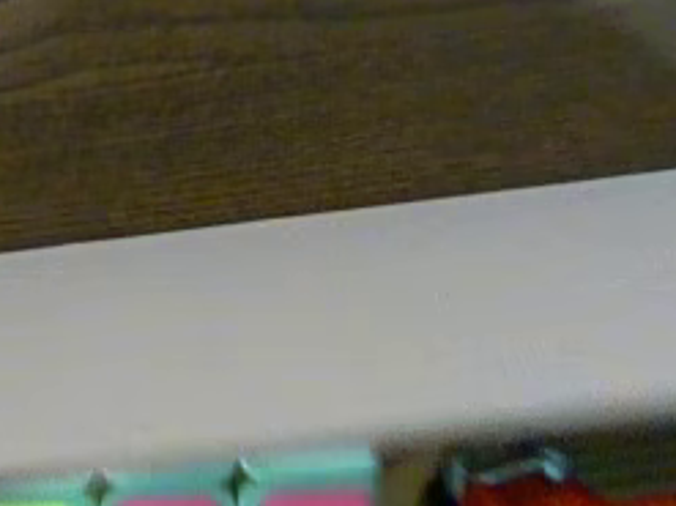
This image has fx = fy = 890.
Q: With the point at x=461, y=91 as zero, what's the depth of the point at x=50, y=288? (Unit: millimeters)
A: Roughly -35 millimetres
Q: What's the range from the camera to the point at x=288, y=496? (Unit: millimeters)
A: Roughly 118 millimetres
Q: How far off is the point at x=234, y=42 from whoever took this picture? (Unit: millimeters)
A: Roughly 164 millimetres
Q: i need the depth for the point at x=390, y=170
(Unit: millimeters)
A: Roughly 173 millimetres
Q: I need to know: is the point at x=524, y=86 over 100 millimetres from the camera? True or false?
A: True
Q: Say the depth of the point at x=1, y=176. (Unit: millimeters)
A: Roughly 161 millimetres
